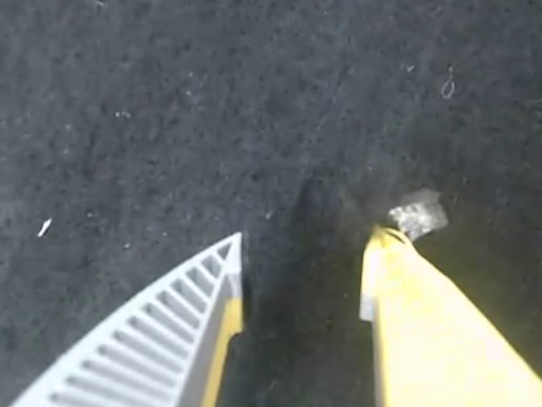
### how much deeper in the frame is the point at x=157, y=103 than the point at x=158, y=333
No need to be exact. Tell me briefly.
Depth-wise, the point at x=157, y=103 exceeds the point at x=158, y=333 by 4 cm.

### Tell me the distance from the viewpoint to the point at x=358, y=13. No need to be exact. Tell me briefly.
From where the picture was taken, the point at x=358, y=13 is about 14 cm away.

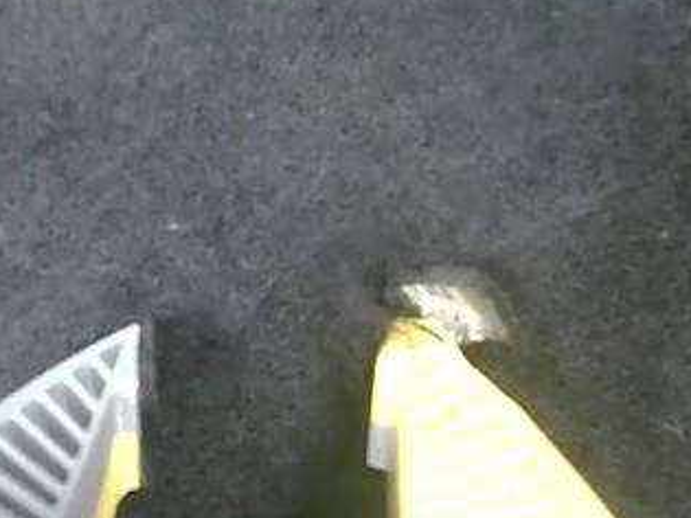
### Tell me the distance from the viewpoint to the point at x=187, y=97. No need to be exact. Tell me briefly.
From where the picture was taken, the point at x=187, y=97 is about 11 cm away.

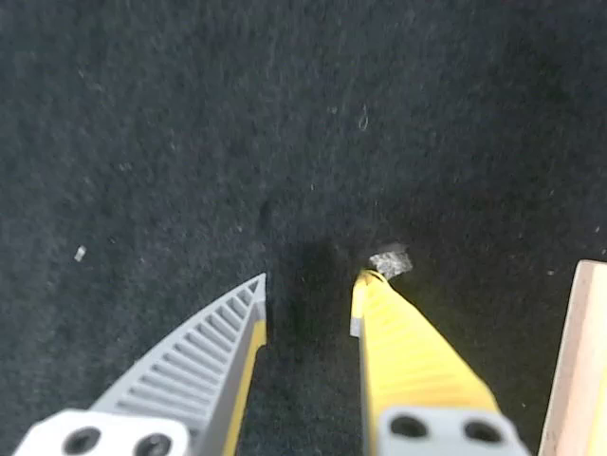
### Tell me the distance from the viewpoint to the point at x=579, y=134. No need to be exact. Tell me briefly.
From where the picture was taken, the point at x=579, y=134 is about 14 cm away.

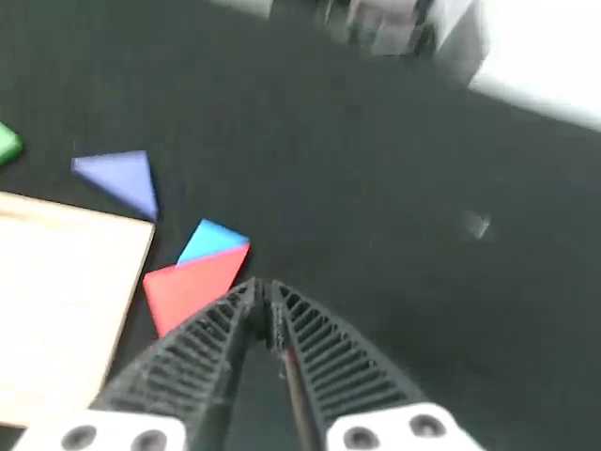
### Tell me the distance from the viewpoint to the point at x=407, y=435. No need to be exact. Tell me briefly.
From where the picture was taken, the point at x=407, y=435 is about 7 cm away.

